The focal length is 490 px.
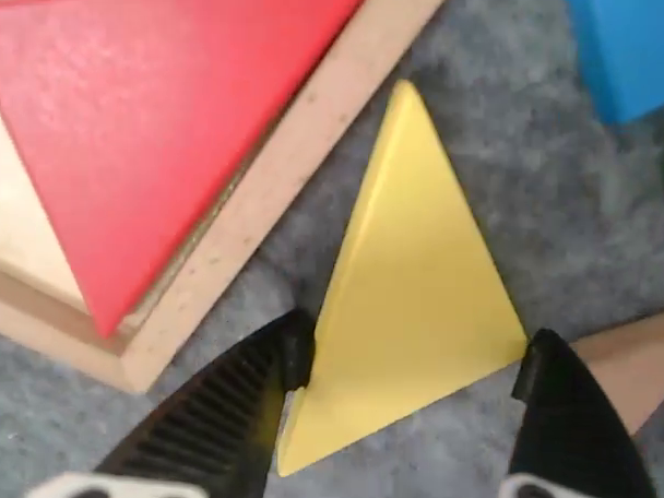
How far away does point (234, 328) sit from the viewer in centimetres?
12.0

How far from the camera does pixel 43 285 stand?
0.116m

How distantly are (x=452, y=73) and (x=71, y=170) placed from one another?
73 mm

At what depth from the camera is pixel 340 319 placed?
10.5cm

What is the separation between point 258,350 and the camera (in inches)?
4.24

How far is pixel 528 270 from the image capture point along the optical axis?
10.8 centimetres

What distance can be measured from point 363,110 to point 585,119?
42 millimetres

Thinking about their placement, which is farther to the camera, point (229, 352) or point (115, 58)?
point (229, 352)

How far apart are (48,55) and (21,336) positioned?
66 millimetres

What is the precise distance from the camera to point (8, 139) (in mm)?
99

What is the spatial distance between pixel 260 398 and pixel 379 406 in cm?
3.4

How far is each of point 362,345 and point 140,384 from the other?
5.7 centimetres

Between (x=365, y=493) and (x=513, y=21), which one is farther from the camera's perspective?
(x=365, y=493)

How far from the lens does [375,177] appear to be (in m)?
0.089

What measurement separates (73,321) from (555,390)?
4.20 inches

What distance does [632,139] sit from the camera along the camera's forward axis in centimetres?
9.3

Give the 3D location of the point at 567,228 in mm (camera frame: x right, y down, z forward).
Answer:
(49, -4, 102)

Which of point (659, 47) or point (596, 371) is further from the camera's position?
point (596, 371)

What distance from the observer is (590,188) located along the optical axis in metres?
0.098

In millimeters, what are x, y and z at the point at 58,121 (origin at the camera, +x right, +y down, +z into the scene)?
(-48, -23, 89)

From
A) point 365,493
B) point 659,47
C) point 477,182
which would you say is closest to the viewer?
point 659,47

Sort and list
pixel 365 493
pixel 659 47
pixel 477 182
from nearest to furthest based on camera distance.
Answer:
pixel 659 47 < pixel 477 182 < pixel 365 493

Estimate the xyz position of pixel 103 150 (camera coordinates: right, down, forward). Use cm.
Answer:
(-4.2, -1.8, 9.1)
